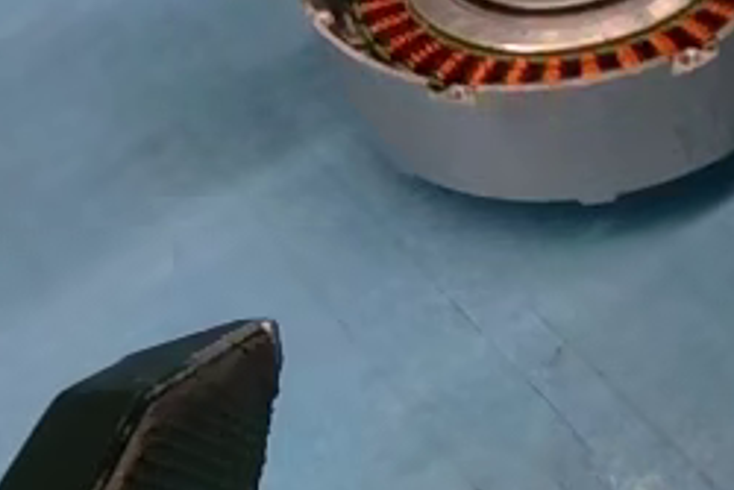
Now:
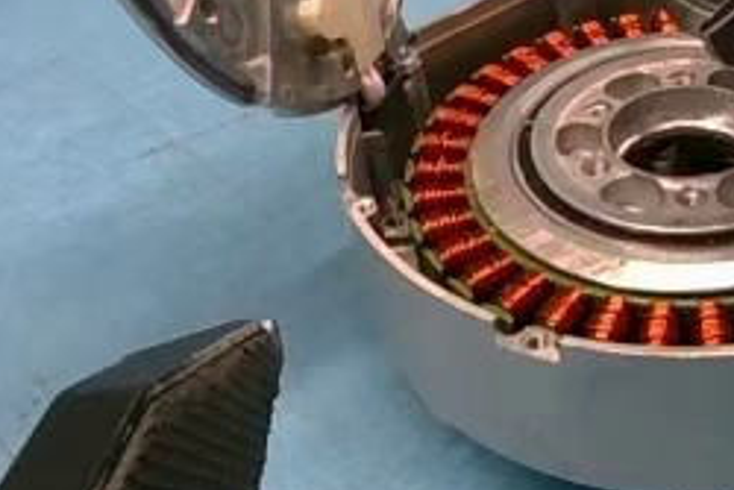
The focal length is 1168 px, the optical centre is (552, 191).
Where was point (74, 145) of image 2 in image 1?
hidden
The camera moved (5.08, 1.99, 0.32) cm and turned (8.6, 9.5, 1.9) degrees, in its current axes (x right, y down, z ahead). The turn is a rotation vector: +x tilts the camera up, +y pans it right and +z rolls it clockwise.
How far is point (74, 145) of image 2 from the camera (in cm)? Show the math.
In image 1: hidden, so can't triangulate
Depth by eye ~ 22.5 cm
